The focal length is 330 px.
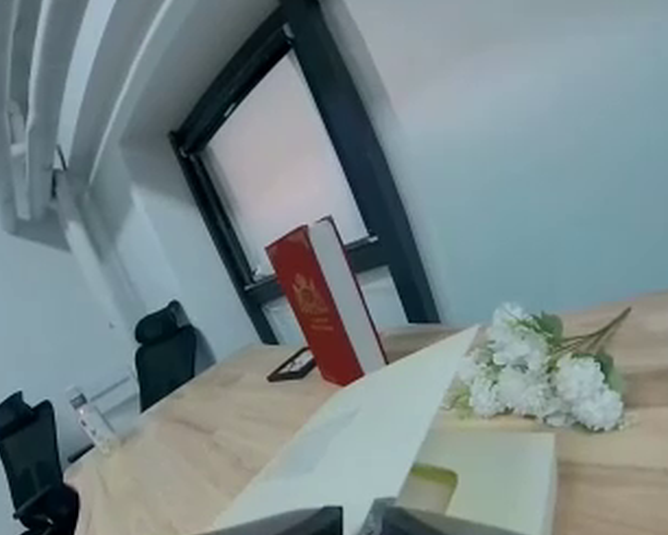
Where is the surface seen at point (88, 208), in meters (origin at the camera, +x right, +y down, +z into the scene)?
(-1.523, -0.428, 1.862)

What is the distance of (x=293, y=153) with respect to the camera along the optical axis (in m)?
1.262

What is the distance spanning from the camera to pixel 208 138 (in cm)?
150.5

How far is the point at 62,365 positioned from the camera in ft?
5.926

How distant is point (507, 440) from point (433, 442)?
0.203ft

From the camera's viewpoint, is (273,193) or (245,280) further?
(245,280)

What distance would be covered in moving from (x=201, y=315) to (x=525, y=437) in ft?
4.990

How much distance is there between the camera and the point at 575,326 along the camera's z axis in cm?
41.3

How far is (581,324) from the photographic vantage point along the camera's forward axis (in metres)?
0.411

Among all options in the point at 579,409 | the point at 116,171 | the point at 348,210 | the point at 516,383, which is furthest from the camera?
the point at 116,171

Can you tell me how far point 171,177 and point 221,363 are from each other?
3.170ft

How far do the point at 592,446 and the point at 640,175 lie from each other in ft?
2.453

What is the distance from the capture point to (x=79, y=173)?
183.3cm

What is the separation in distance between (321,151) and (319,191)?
142 millimetres

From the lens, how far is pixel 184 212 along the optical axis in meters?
1.567

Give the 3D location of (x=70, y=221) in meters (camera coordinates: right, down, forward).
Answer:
(-1.548, -0.338, 1.727)

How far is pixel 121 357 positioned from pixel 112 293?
57.9 centimetres

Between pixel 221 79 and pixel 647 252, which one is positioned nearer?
pixel 647 252

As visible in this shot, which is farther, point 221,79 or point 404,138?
point 221,79

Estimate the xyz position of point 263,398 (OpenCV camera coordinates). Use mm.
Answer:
(-152, 267, 639)

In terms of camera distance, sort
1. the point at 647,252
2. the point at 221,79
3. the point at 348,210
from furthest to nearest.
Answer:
the point at 221,79 > the point at 348,210 > the point at 647,252

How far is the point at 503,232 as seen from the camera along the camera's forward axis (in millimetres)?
881

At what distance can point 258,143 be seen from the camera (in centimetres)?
135.1
